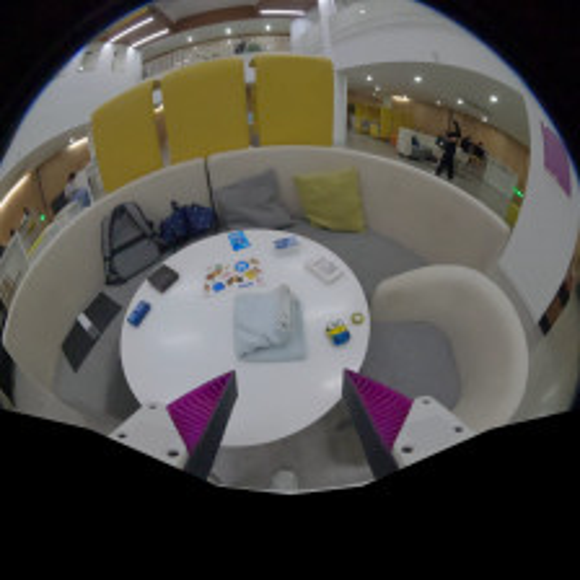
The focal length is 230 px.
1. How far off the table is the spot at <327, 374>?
~0.0 cm
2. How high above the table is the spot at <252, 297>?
~1.6 cm
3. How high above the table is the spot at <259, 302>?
~1.6 cm
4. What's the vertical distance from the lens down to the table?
~52.9 cm
